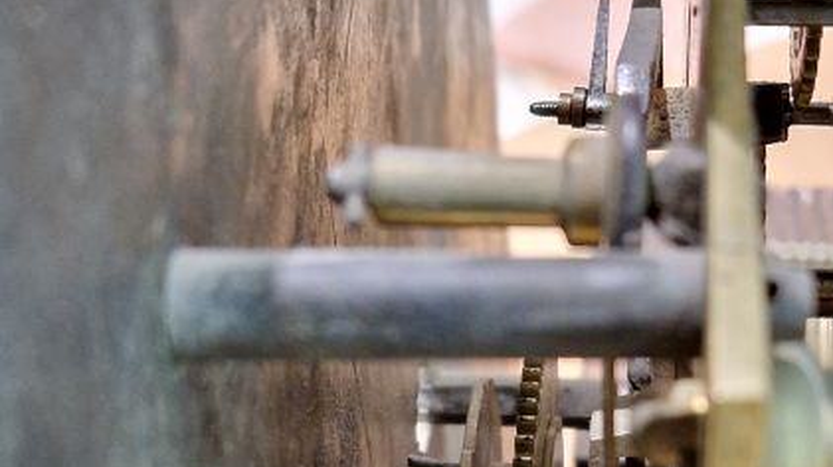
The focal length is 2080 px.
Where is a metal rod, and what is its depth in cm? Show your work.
Location: (446, 303)
Edge pixels: (167, 303), (808, 303)
Size in pixels = 808 - 167 = 641 px
Actual size: about 5.0 cm
Distance = focal length * actual size / size in pixels = 2080 * 5.0 / 641 = 16.2 cm
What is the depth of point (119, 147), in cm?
16.3
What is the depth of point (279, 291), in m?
0.166
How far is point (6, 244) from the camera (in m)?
0.152
